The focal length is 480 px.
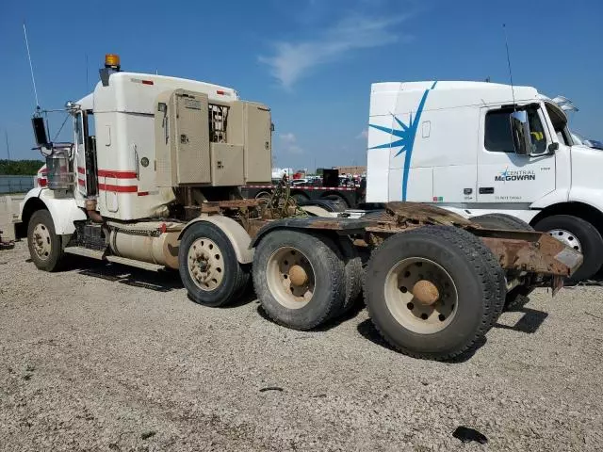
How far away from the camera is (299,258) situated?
500 centimetres

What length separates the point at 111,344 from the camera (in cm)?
458

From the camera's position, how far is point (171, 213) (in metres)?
7.41

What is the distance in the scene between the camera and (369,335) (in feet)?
15.3

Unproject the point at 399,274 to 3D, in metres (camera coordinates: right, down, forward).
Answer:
(0.85, 0.42, 4.19)

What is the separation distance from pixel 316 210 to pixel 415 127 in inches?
101

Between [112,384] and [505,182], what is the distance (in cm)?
634

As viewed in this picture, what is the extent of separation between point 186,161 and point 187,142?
9.8 inches

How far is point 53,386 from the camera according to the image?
3.66m

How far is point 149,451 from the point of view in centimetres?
280

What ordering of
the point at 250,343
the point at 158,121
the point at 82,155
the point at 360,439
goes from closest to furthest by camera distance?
the point at 360,439 < the point at 250,343 < the point at 158,121 < the point at 82,155

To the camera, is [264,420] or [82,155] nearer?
[264,420]

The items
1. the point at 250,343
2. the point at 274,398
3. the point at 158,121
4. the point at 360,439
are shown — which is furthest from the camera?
the point at 158,121

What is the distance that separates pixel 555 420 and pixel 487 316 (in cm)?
82

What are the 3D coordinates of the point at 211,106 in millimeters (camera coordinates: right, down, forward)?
(-1296, -1717, 6898)

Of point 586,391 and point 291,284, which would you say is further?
point 291,284

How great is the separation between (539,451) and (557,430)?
312 mm

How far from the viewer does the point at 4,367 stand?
159 inches

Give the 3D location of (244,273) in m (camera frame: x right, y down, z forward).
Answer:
(-0.66, 0.56, 5.59)

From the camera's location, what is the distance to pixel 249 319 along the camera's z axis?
17.4 ft

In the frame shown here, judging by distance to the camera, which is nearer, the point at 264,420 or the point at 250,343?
the point at 264,420

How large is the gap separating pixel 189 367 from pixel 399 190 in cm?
558

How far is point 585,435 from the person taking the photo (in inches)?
116
